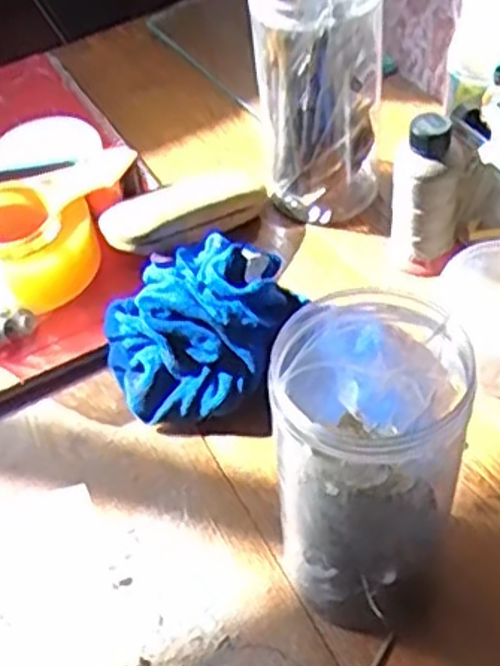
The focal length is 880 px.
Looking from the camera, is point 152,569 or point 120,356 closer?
point 152,569

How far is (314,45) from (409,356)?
306 mm

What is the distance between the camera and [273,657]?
51.6 cm

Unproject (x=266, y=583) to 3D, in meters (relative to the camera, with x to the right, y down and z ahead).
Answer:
(0.011, 0.161, 0.552)

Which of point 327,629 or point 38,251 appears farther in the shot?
point 38,251

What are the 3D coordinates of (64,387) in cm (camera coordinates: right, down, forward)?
(-14.3, 4.2, 67.4)

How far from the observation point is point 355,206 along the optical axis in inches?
31.35

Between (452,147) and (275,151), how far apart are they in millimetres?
162

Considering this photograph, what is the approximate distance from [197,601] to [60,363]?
0.231 metres

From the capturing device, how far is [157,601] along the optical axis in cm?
54.8

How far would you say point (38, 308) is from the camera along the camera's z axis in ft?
2.348

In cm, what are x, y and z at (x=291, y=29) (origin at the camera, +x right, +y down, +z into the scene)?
(3.1, -22.7, 68.3)

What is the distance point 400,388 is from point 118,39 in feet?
2.250

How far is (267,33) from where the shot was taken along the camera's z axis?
2.252 feet

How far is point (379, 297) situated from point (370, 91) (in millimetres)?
320

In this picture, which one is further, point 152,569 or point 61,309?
point 61,309

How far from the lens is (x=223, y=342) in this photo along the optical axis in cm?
61.7

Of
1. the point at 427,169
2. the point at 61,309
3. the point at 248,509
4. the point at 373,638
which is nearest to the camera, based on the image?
the point at 373,638

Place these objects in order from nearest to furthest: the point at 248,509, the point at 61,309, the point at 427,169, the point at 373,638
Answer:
1. the point at 373,638
2. the point at 248,509
3. the point at 427,169
4. the point at 61,309

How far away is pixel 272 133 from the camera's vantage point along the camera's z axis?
757mm

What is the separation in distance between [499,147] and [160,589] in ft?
1.256

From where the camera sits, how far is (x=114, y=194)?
2.447ft

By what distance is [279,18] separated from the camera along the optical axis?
2.241ft
